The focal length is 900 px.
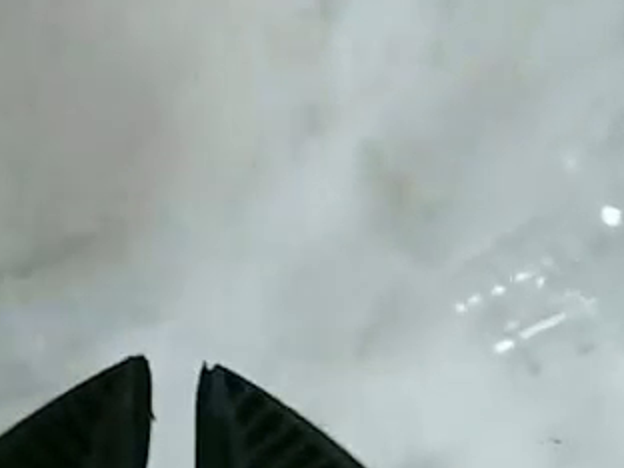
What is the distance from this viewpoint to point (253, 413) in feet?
0.407

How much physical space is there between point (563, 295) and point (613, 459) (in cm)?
3.1

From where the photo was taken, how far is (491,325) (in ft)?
0.525

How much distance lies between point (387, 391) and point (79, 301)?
5.6 centimetres

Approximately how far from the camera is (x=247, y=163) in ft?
0.505

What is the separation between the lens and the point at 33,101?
0.490 ft

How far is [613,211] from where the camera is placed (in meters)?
0.160

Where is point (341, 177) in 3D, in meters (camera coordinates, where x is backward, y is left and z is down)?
(-0.155, -0.005, -0.010)

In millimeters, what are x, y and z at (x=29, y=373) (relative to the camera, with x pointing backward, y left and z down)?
(-153, 50, 24)

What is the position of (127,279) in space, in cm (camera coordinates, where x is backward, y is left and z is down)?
(-15.3, 3.2, 0.8)

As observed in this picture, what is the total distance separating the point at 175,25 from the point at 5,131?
0.110ft

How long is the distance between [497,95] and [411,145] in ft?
0.053

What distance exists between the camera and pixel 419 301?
0.158 meters

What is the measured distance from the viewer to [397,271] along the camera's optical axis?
157 mm

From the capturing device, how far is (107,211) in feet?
0.499

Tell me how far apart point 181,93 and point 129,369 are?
0.158ft

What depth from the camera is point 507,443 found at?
0.533ft
